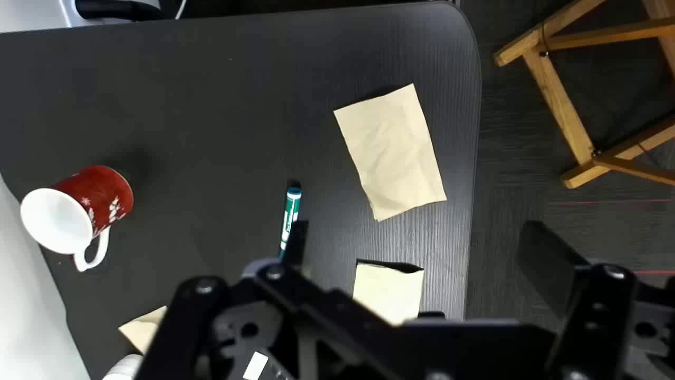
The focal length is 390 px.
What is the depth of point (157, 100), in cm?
51.5
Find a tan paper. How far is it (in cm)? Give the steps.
Location: (383, 123)
Opposite edges: (373, 98), (411, 208)
Apparent size = √((411 - 373)² + (208 - 98)²) = 116 px
True size ≈ 16.4 cm
Depth = focal length · true size / apparent size = 390 · 16.4 / 116 = 55.1 cm
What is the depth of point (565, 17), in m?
1.219
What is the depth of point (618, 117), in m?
1.387
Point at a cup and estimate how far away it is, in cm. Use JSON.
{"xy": [71, 210], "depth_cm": 51.2}
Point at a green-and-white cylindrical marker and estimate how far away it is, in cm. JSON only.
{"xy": [293, 193], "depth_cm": 54.9}
